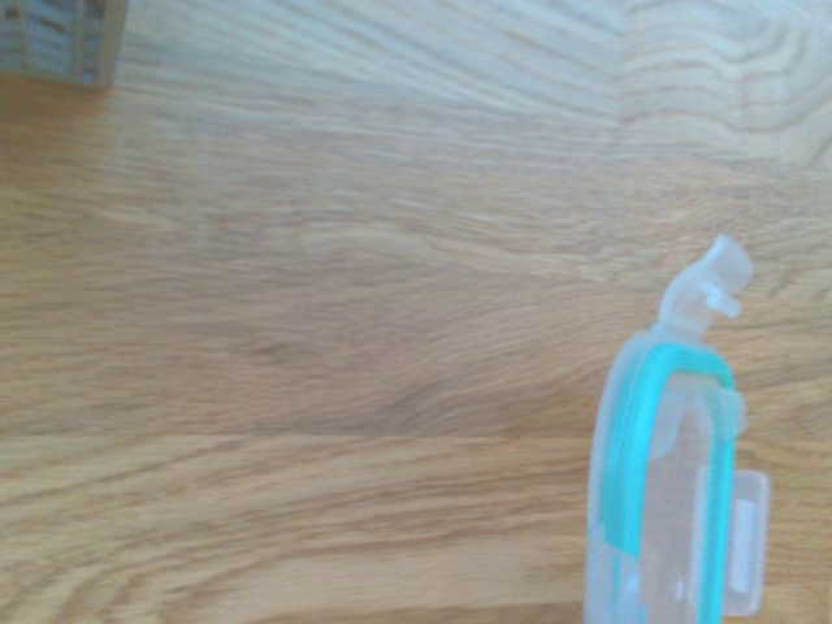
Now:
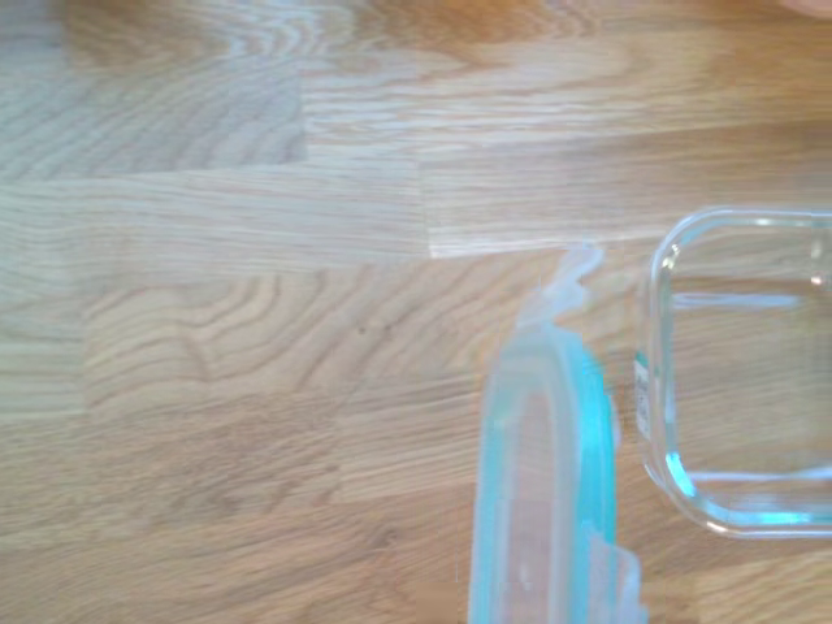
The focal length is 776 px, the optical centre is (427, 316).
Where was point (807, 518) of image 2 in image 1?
out of view
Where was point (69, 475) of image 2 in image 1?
[595, 198]
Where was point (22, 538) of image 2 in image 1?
[542, 262]
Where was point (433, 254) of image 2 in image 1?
out of view
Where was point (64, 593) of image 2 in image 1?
[579, 339]
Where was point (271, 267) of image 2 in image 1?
[799, 17]
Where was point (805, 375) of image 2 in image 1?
out of view
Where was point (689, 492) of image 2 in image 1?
out of view
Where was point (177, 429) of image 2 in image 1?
[701, 176]
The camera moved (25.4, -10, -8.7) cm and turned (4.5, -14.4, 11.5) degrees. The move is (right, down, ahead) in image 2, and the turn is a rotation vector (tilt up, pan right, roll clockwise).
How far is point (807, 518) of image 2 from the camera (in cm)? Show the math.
In image 1: out of view, so can't triangulate
Depth: about 35.8 cm
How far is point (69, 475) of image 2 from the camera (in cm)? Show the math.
In image 1: (595, 198)
Lens distortion: small
Without the rotation = (595, 198) rotated by (-4.5, 14.4, -11.5) degrees = (787, 198)
Shift in x = 787 - 69 = 718 px
Pixels from centre = 787 - 427 = 360 px
Depth = (focal length * move right - pixels from centre * move ahead) / shift = (776 * 25.4 - 360 * (-8.7)) / 718 = (19710.4 - (-3132)) / 718 = 22842.4 / 718 = 31.8 cm
